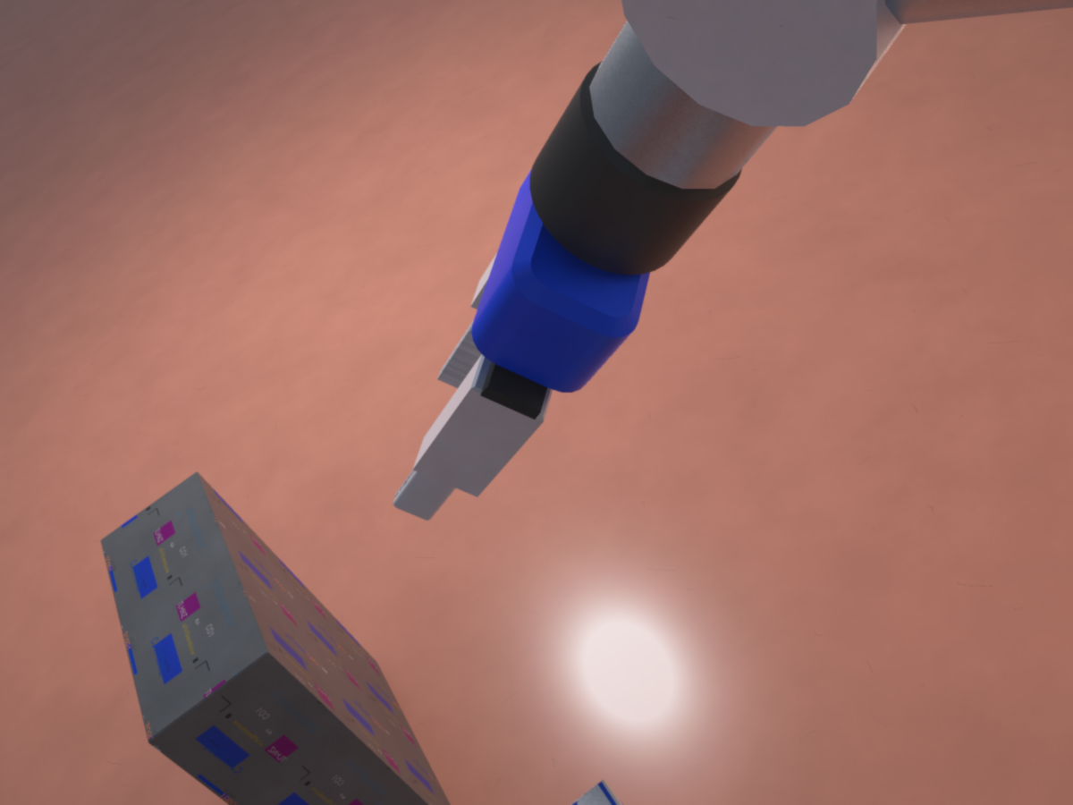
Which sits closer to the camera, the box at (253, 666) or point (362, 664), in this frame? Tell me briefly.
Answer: The box at (253, 666), by the look of it.
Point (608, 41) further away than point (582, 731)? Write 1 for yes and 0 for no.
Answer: 1
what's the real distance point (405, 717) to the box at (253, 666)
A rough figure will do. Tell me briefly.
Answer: My estimate is 22cm.
